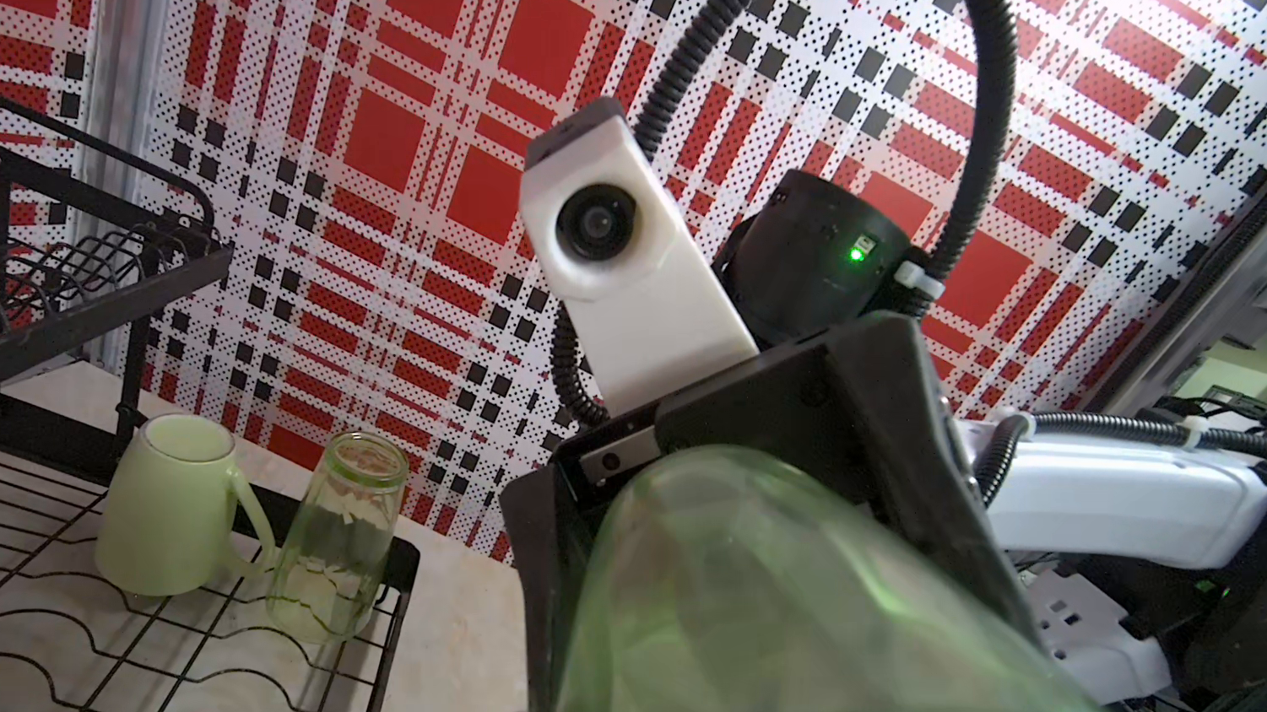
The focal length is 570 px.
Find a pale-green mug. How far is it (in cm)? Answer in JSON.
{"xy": [178, 488], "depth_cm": 38.5}
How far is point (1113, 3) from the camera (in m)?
0.48
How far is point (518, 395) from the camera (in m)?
0.66
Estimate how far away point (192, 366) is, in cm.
68.9
